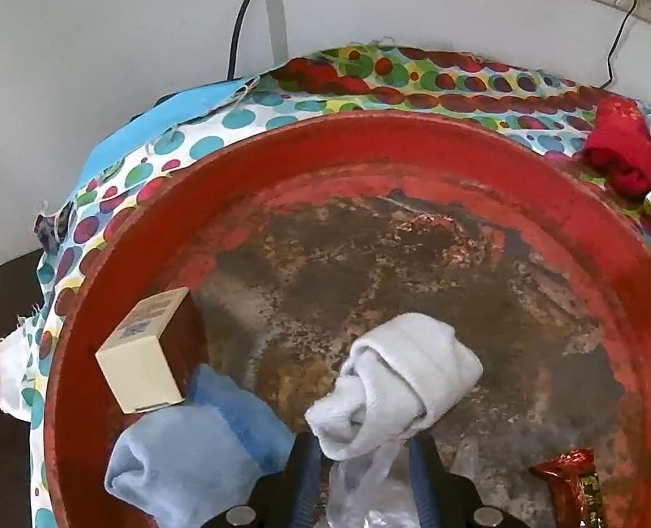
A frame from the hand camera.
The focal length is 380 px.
From this vantage point, how far off is the small cream box at (145, 353) in millimeters? A rough figure will do. Reply in plain English.
The small cream box at (145, 353) has a depth from the camera of 125 millimetres.

depth of the red wrapper at (575, 484)
In millimeters, please. A rough figure will do. Reply in plain English.
The distance from the camera to the red wrapper at (575, 484) comes out to 115 millimetres.

Guess how far the light blue sock at (183, 466) is from the lens. In millimeters, please. A rough figure will do. Reply in plain English.
Along the camera's viewing axis, the light blue sock at (183, 466) is 116 millimetres out.

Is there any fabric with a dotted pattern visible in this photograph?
Yes, there is.

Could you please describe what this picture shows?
The picture shows a gripper above a worn, round red surface on which a cream and brown box, a rolled white cloth item, a light blue cloth item, clear plastic and a shiny red wrapper are placed, with colourful polka-dot fabric beneath it.

Check: the rolled white sock at (401, 391) nearer than 200 millimetres to camera? Answer yes or no.
yes

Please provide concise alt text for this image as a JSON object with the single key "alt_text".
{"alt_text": "A worn red round surface holding a small box, bundled white and light blue cloth items, and a shiny red wrapper, with black gripper fingers at the bottom edge."}

